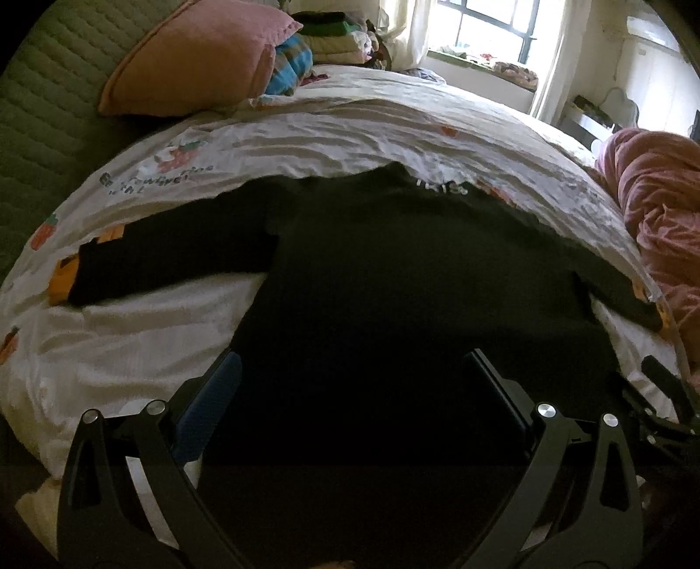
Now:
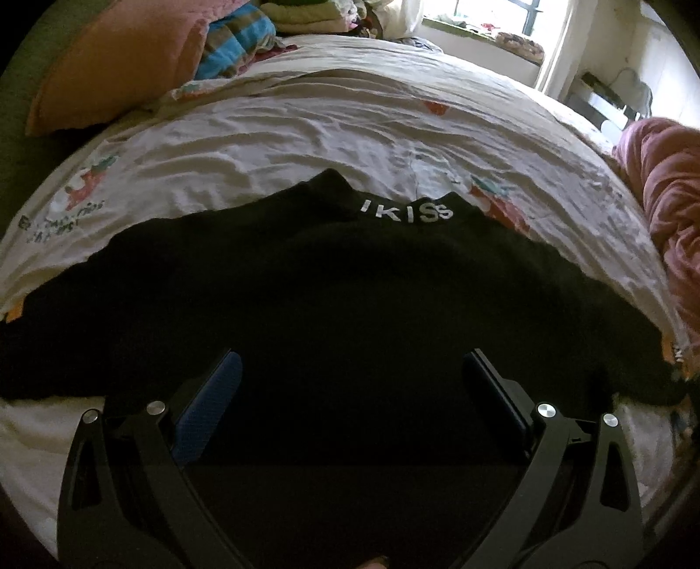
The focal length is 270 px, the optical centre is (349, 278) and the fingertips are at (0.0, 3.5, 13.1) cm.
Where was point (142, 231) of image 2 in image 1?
[270, 182]
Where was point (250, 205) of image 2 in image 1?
[348, 176]
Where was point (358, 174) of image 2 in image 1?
[408, 168]
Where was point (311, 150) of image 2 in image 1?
[374, 152]
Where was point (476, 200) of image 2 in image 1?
[481, 187]
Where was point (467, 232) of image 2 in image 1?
[477, 200]
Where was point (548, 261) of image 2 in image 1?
[531, 221]
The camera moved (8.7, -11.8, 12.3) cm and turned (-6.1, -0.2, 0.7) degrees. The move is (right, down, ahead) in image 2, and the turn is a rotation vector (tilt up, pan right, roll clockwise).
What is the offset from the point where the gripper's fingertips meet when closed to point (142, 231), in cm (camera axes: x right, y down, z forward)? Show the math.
Same point in image 1: (270, 182)
Lens distortion: too large to triangulate
Depth by eye ≈ 18.4 cm
Right of the camera ≈ -18.2 cm
Down from the camera ≈ -4.1 cm
Offset = (right, down, depth) - fingertips = (-18.2, -4.1, 18.4) - (0.0, 3.5, 13.1) = (-18.2, -7.6, 5.3) cm
Between the fingers? no
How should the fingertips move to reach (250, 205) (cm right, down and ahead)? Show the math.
Same point in image 1: (348, 176)
Lens distortion: too large to triangulate
Depth by eye ≈ 22.5 cm
Right of the camera ≈ -8.9 cm
Down from the camera ≈ -6.6 cm
Offset = (right, down, depth) - fingertips = (-8.9, -6.6, 22.5) - (0.0, 3.5, 13.1) = (-8.9, -10.1, 9.4) cm
Between the fingers? no
